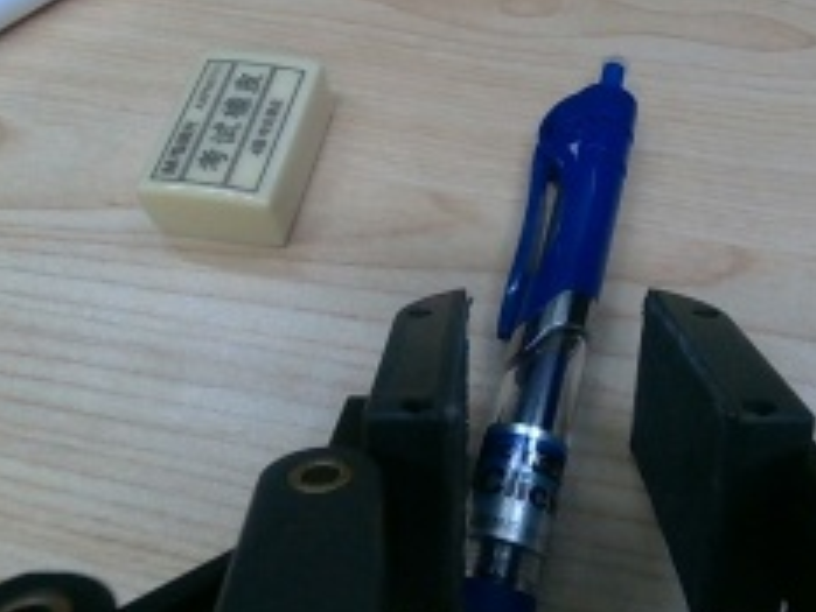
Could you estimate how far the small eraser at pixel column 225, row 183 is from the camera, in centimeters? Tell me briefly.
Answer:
The distance from the camera to the small eraser at pixel column 225, row 183 is 11.8cm.
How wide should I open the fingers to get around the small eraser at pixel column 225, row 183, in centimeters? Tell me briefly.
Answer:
The real width of the small eraser at pixel column 225, row 183 is roughly 2.3cm.
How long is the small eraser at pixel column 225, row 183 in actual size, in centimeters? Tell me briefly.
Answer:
The actual length of the small eraser at pixel column 225, row 183 is close to 3.3cm.
